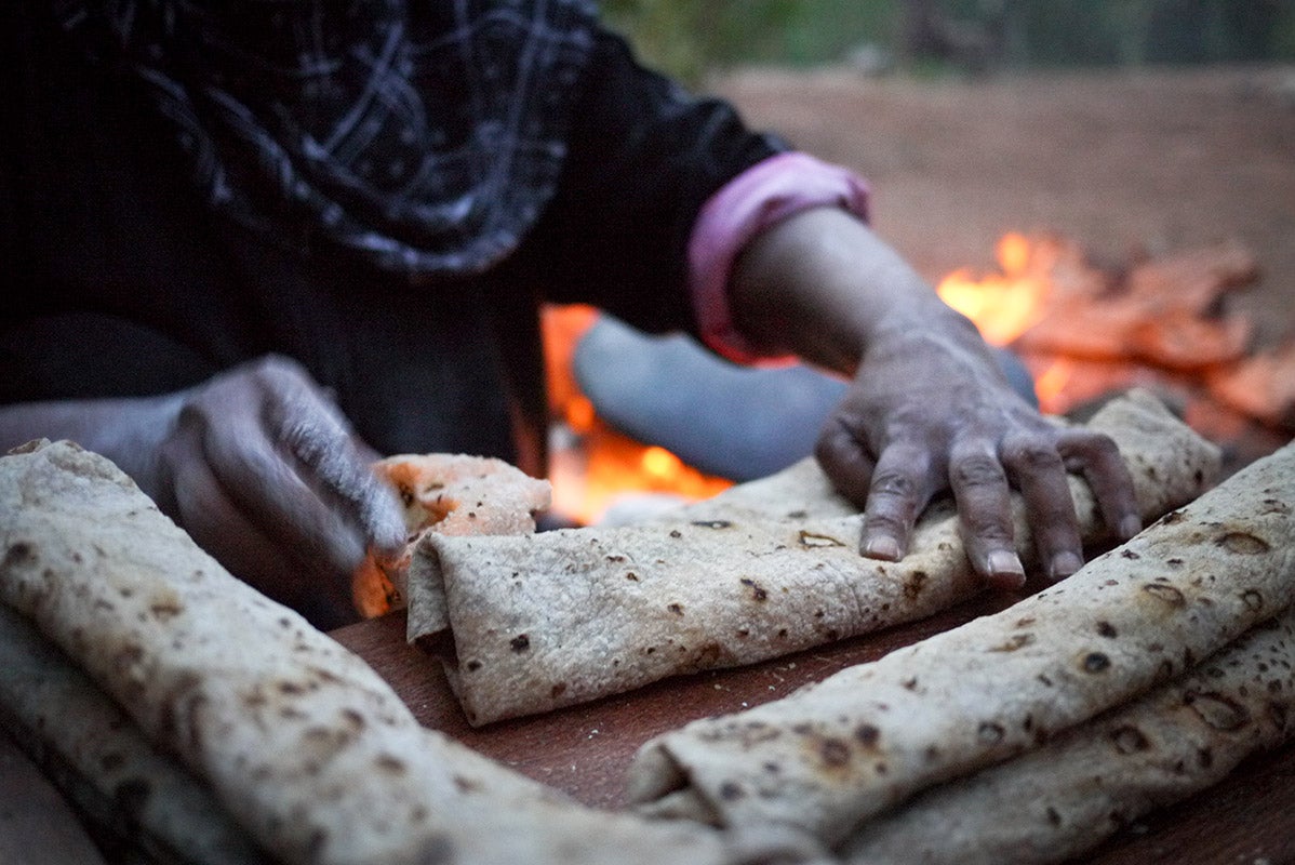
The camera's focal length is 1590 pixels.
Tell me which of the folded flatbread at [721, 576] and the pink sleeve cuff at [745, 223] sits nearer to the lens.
The nearer one is the folded flatbread.
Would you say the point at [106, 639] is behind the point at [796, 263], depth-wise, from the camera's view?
no
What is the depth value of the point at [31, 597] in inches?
That's 21.3 in.
